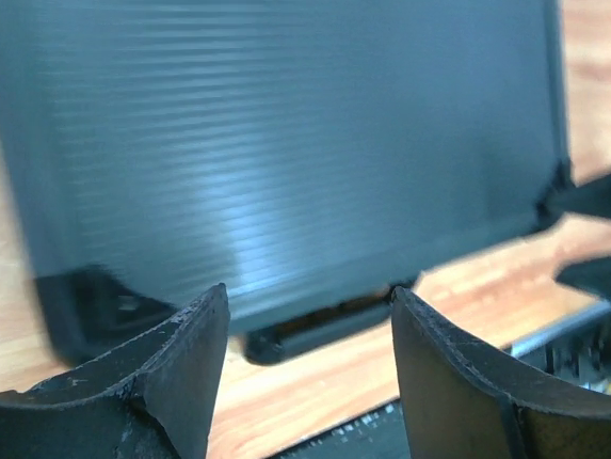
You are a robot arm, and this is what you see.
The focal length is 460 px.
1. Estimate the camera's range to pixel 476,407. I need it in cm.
approximately 7.2 cm
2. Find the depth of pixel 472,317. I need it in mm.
approximately 423 mm
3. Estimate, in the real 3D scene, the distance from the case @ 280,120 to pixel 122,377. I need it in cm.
approximately 15.5 cm
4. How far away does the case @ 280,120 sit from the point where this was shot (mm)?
approximately 211 mm
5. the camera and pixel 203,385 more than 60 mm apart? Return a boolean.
true
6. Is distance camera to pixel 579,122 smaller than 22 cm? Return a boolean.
false
